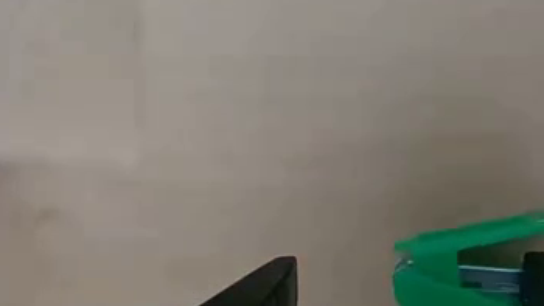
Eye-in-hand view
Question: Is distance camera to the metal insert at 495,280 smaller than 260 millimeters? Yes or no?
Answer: yes

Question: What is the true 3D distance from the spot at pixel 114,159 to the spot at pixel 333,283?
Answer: 70 millimeters

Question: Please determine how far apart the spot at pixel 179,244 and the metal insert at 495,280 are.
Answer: 84 millimeters

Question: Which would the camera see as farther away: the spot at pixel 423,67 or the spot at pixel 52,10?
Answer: the spot at pixel 52,10

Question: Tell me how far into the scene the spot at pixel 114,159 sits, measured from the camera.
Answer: 149 millimeters

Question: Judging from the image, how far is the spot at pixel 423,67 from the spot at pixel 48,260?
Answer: 121 millimeters

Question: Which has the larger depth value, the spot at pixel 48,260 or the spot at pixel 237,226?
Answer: the spot at pixel 48,260

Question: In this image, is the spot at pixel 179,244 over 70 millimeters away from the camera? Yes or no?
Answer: yes

